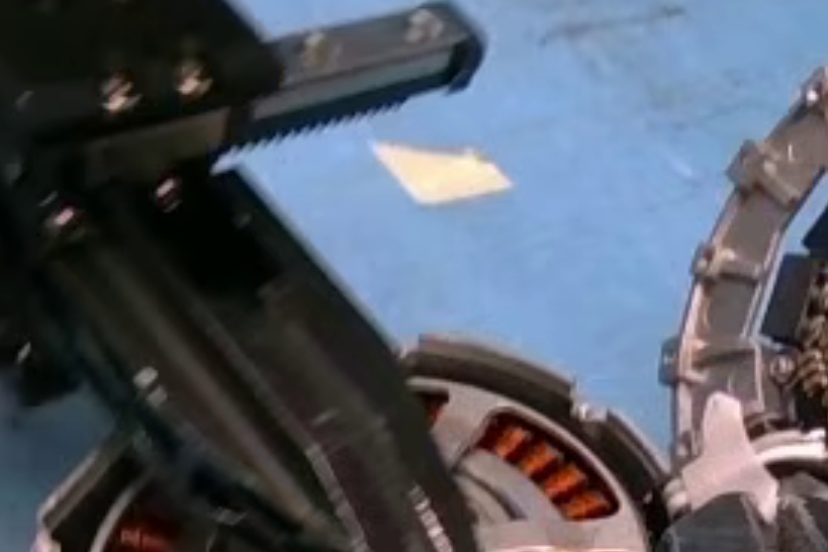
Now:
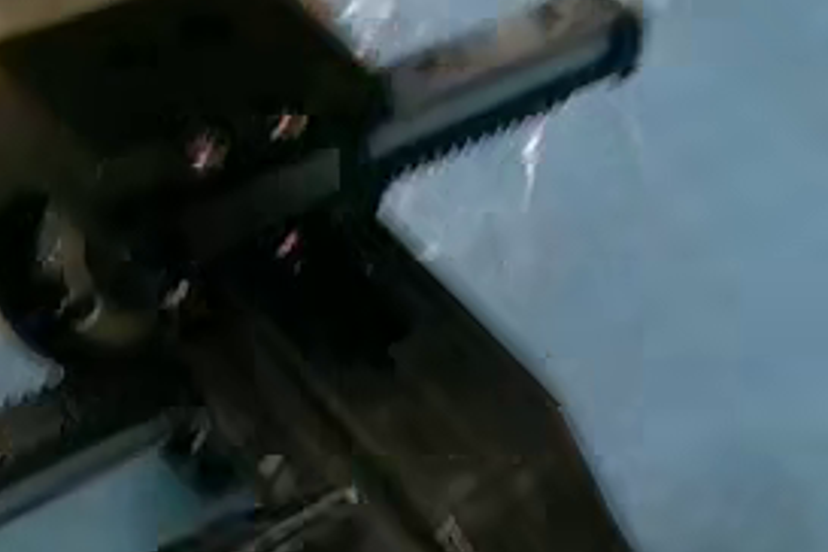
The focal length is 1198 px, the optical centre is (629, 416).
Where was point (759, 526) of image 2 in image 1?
hidden
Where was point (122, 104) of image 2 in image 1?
moved
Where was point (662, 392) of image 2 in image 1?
hidden
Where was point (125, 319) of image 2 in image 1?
moved
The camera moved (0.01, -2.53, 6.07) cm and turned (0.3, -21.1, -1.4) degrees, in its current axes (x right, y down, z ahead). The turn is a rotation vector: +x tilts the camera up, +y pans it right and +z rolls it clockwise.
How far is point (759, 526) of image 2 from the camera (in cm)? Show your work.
Same point in image 1: hidden, so can't triangulate
Depth ≈ 18.8 cm
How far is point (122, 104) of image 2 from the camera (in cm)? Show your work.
Same point in image 1: it moved, so can't triangulate
Depth ≈ 12.1 cm
